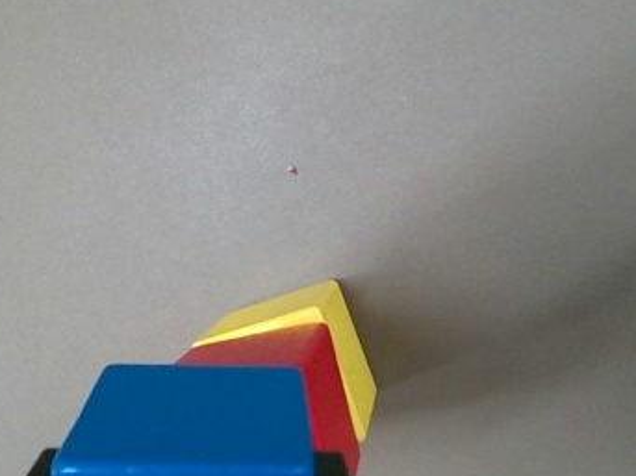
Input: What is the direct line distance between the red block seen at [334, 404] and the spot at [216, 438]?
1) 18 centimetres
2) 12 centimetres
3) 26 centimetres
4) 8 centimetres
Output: 4)
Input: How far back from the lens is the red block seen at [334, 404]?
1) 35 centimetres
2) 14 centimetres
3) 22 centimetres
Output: 3)
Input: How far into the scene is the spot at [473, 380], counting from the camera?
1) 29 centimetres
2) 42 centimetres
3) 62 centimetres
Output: 1)
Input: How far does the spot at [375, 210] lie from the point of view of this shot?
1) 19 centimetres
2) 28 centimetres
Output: 2)
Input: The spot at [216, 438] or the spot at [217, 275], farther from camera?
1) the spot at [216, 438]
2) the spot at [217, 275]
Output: 2)
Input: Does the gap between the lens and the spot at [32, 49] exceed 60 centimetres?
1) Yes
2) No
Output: 2)
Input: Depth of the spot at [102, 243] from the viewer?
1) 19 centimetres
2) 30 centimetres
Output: 2)
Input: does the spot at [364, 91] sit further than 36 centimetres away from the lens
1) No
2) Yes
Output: 1)
